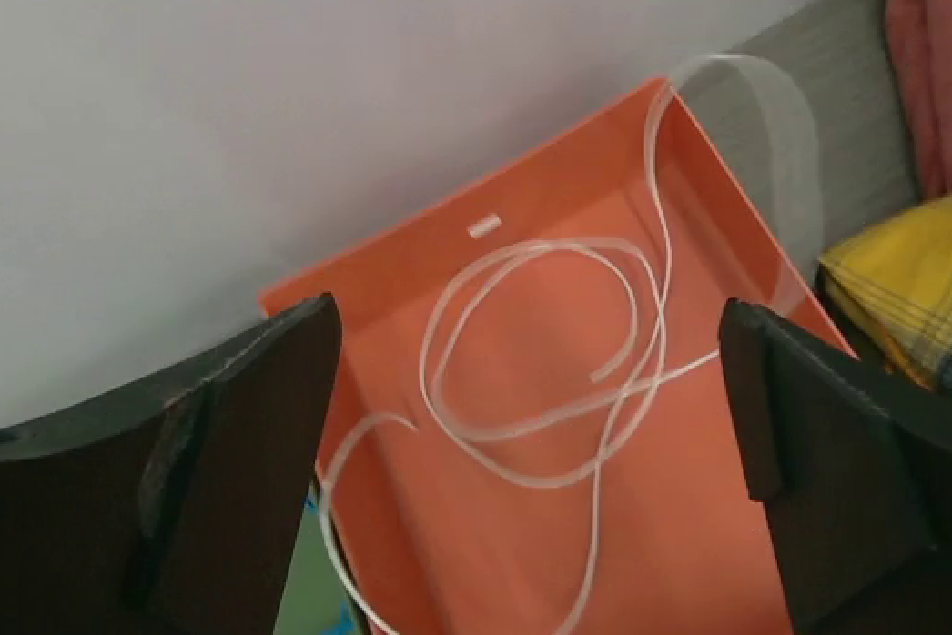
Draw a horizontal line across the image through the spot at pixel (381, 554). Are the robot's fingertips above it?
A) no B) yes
B
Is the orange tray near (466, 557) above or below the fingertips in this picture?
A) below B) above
A
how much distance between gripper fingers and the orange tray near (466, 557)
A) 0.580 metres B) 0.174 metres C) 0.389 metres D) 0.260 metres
B
